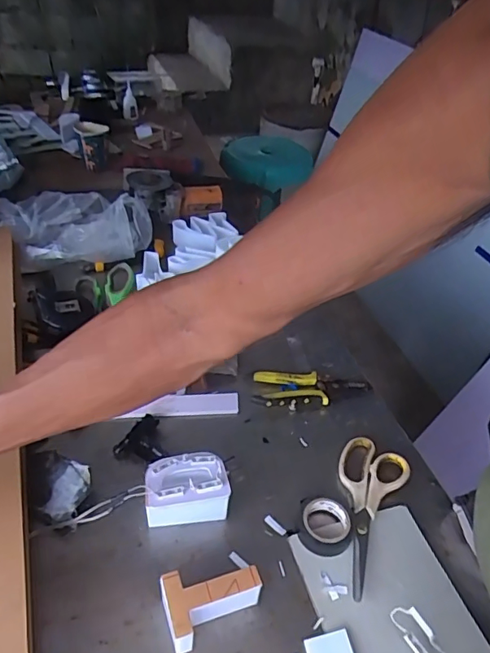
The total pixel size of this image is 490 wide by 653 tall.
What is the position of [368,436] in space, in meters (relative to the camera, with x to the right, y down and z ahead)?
(0.154, 0.138, 0.610)

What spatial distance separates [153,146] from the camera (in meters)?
1.246

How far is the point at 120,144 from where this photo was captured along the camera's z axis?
116.8 centimetres

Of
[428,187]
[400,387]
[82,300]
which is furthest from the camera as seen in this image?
[400,387]

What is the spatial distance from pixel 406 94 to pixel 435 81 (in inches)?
0.59

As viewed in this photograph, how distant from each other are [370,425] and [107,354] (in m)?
0.387

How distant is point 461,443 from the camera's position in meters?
1.260

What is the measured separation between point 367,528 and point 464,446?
86.3cm

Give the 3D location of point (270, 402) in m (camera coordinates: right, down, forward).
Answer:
(0.033, 0.098, 0.626)

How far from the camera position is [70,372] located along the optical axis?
37.2 centimetres

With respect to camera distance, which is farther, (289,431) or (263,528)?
(289,431)

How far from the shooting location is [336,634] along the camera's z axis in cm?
43.5

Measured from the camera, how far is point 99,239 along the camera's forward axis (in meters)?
0.821

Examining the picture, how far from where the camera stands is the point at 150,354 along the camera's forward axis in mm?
371

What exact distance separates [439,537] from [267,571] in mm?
196

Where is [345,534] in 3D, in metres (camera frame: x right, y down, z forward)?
(0.101, 0.209, 0.492)

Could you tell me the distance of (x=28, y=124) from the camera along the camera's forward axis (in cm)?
125.1

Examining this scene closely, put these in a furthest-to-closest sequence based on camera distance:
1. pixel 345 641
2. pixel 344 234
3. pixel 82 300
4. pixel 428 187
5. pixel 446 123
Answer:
pixel 82 300, pixel 345 641, pixel 344 234, pixel 428 187, pixel 446 123

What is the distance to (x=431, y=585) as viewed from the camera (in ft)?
1.560

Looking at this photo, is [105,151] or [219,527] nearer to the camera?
[219,527]

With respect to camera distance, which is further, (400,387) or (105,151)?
(400,387)

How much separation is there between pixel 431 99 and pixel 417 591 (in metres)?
0.442

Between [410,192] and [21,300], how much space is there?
2.036 ft
